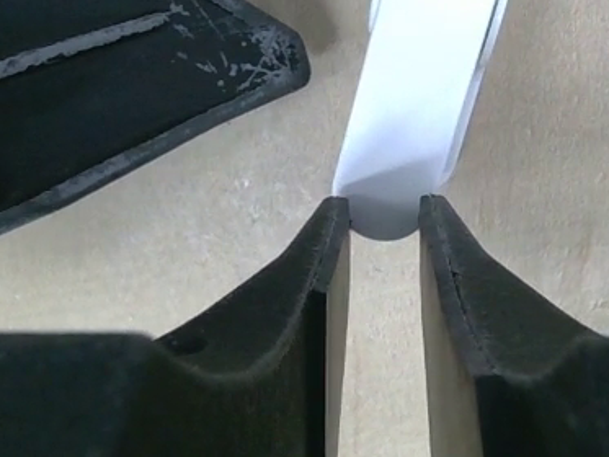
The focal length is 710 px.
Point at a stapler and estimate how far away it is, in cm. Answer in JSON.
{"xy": [422, 87], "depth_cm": 14.2}
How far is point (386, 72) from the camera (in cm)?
14.1
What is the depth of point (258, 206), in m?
0.192
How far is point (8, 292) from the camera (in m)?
0.212
